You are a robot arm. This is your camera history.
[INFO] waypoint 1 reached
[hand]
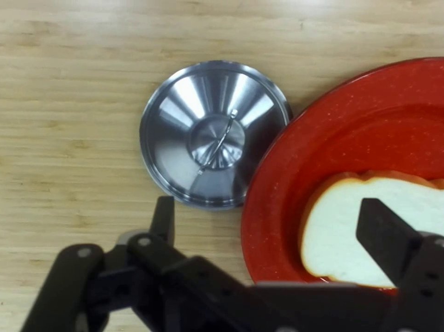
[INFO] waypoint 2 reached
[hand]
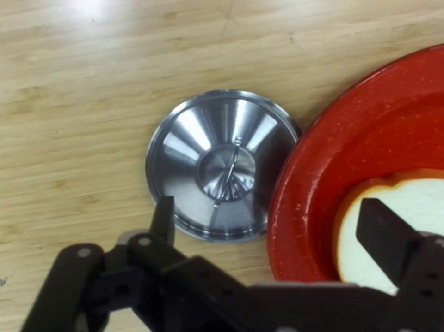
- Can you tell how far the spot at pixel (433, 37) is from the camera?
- 9.4 inches
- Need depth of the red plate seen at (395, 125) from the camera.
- 10.1 inches
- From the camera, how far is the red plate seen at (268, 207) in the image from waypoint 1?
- 11.2 inches
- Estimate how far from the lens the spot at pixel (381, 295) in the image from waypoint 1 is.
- 3.8 inches
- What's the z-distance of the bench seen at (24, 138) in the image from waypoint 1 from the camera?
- 10.3 inches
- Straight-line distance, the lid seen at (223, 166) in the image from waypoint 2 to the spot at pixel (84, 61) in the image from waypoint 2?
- 4.8 inches
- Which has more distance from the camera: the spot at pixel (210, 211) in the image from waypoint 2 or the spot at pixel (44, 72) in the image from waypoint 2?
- the spot at pixel (210, 211) in the image from waypoint 2
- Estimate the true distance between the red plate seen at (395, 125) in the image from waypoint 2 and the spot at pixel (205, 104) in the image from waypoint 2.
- 5.5 inches
